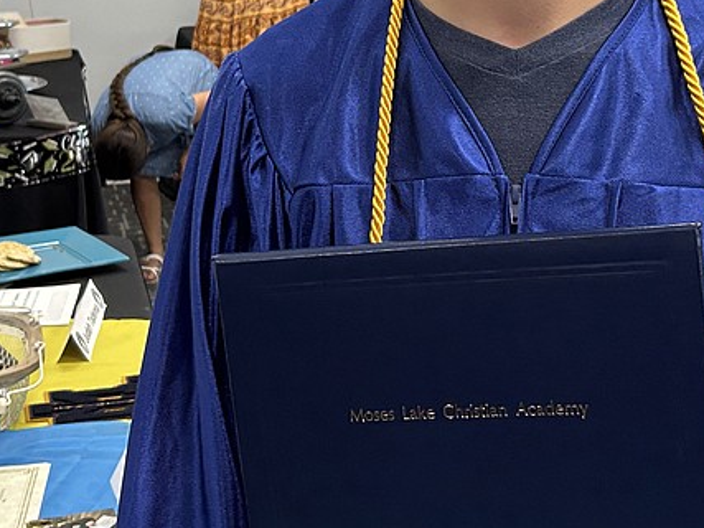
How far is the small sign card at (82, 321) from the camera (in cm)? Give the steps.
Edge pixels: (95, 282), (75, 359)
Real size ≈ 13.1 cm
Size in pixels = √((95 − 75)² + (359 − 282)²) = 80 px
Focal length ≈ 1420 px
Distance = focal length × real size / size in pixels = 1420 × 13.1 / 80 = 232.5 cm
